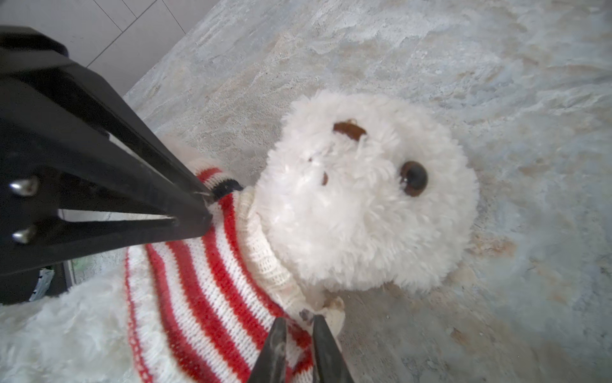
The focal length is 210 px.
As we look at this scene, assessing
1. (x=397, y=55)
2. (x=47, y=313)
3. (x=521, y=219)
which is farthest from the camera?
(x=397, y=55)

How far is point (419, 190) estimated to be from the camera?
92 millimetres

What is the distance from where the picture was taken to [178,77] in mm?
367

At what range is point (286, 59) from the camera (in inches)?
11.42

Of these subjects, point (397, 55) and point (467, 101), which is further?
point (397, 55)

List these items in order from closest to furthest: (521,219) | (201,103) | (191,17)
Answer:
(521,219) → (201,103) → (191,17)

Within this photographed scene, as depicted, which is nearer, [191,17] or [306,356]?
[306,356]

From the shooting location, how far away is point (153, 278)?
0.376 feet

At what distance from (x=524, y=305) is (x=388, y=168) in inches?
5.15

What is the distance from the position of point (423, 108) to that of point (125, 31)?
0.546m

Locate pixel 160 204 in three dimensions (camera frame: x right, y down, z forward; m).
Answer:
(-0.058, -0.001, 0.094)

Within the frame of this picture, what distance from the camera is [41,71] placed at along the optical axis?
8.0cm

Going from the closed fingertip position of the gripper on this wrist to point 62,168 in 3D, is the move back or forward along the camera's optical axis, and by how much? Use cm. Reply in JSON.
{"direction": "back", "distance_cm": 2.5}

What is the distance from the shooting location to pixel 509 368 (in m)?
0.123

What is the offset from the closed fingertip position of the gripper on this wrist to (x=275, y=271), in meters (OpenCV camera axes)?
(-0.008, -0.022, 0.007)

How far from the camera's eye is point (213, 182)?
136 millimetres

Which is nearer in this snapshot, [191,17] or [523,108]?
[523,108]

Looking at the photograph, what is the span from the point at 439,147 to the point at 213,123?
0.887ft

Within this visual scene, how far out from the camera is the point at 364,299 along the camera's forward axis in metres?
0.158

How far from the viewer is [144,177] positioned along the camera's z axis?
0.283 feet

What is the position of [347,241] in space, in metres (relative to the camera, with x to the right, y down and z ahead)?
(0.023, 0.014, 0.093)

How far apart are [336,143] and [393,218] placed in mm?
39

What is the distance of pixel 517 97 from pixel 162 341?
29.0 centimetres

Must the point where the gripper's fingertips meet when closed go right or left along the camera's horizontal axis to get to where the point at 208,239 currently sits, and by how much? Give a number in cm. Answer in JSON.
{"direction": "left", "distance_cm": 4.5}

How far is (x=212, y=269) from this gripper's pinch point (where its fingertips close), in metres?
0.046

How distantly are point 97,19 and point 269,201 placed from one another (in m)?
0.540

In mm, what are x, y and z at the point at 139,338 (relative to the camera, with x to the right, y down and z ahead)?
(-73, 58, 102)
